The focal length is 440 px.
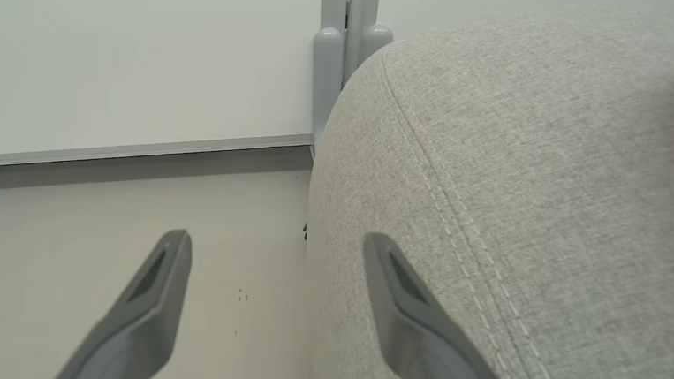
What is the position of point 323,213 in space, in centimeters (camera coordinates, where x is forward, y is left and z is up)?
(26.6, 0.9, -1.5)

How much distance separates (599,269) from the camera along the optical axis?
13.1cm

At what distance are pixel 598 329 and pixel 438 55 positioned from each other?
0.567 feet

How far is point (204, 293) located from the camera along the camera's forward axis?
0.509m

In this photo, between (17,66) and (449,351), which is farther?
(17,66)

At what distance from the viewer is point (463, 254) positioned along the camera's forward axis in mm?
153

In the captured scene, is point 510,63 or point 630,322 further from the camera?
point 510,63

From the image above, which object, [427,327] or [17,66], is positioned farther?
[17,66]

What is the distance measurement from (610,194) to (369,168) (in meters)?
0.101

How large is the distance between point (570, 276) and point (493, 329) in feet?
0.084

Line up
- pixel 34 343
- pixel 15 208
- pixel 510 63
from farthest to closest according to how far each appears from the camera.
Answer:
pixel 15 208
pixel 34 343
pixel 510 63

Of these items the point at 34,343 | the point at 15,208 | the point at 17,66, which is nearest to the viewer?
the point at 34,343

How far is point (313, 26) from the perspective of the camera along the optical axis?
0.569 m

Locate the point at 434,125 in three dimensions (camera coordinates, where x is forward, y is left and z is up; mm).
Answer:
(207, -43, 29)

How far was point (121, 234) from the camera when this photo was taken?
1.884 ft

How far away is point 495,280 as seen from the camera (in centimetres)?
14.1

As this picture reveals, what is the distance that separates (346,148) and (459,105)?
0.071 meters

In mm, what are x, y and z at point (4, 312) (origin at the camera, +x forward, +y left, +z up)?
(461, 407, -152)

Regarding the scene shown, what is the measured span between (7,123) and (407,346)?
69.4cm

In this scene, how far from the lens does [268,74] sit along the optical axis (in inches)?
23.50

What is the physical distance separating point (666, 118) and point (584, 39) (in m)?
0.078

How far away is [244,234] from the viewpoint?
23.26 inches

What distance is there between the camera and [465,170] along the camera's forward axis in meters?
0.178
